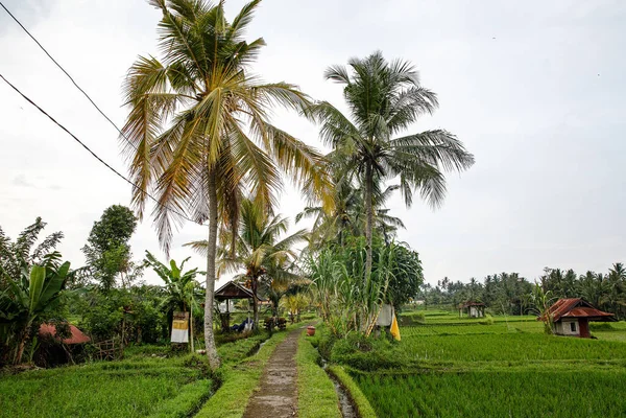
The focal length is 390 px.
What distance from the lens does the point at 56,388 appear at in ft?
22.0

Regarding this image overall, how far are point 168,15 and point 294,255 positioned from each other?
38.7 ft

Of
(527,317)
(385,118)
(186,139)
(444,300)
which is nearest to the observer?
(186,139)

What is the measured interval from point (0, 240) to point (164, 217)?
17.9ft

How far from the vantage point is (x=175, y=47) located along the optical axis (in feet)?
25.8

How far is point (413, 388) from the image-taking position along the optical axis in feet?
24.2

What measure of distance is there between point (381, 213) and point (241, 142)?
17.7m

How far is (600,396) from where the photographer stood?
21.2 feet

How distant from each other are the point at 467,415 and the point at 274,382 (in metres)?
3.50

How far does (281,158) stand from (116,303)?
6.40 meters

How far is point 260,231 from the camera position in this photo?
1855 centimetres

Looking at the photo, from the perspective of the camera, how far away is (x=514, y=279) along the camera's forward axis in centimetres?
5400

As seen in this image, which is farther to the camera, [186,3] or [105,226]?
[105,226]

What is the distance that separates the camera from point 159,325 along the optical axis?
12664mm

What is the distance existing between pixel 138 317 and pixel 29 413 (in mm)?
6065

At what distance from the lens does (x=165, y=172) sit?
7.10m

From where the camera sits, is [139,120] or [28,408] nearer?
[28,408]

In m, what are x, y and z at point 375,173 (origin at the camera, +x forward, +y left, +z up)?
(12.60, -1.99, 1.12)

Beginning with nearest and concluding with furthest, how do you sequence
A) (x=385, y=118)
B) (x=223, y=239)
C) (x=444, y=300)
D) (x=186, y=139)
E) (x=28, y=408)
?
(x=28, y=408)
(x=186, y=139)
(x=223, y=239)
(x=385, y=118)
(x=444, y=300)

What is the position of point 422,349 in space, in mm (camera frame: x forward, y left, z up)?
(13570, -3756, -4834)

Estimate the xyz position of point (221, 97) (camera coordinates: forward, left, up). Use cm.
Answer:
(650, 151, 183)

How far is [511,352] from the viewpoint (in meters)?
12.4

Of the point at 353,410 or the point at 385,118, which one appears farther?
the point at 385,118
